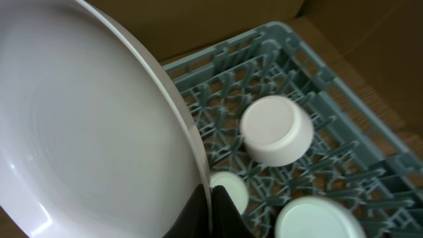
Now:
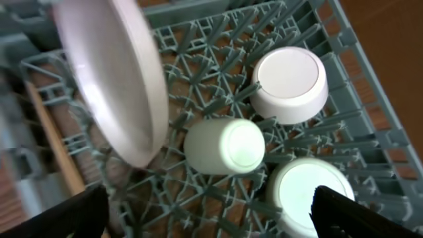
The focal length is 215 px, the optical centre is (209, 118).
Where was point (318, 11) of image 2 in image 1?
[296, 57]
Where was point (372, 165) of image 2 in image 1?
[398, 194]
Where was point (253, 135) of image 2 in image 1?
[233, 185]
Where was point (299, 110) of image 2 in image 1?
[285, 151]
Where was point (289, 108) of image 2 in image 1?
[276, 151]
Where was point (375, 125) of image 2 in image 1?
[383, 151]
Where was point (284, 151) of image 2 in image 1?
[289, 191]
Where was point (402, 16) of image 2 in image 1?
[385, 40]
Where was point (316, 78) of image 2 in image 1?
[294, 120]
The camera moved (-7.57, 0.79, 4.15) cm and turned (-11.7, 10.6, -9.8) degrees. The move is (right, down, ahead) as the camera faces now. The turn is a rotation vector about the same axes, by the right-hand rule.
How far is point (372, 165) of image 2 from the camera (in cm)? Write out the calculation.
In image 1: (398, 194)
Lens distortion: small
Without the rotation = (398, 194) rotated by (11.7, -10.6, 9.8) degrees = (320, 164)
Disparity in x = 320 - 372 = -52 px
Pixels from centre = 320 - 209 = 111 px
Depth = (focal length × move right - pixels from centre × move ahead) / disparity = (215 × (-7.57) - 111 × 4.15) / (-52) = (-1627.55 - 460.65) / (-52) = -2088.2 / (-52) = 40.2 cm
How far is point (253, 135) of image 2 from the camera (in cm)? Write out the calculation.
In image 1: (233, 185)
Lens distortion: small
Without the rotation = (233, 185) rotated by (11.7, -10.6, 9.8) degrees = (185, 139)
Disparity in x = 185 - 253 = -68 px
Pixels from centre = 185 - 209 = -24 px
Depth = (focal length × move right - pixels from centre × move ahead) / disparity = (215 × (-7.57) - (-24) × 4.15) / (-68) = (-1627.55 - (-99.6)) / (-68) = -1527.95 / (-68) = 22.5 cm
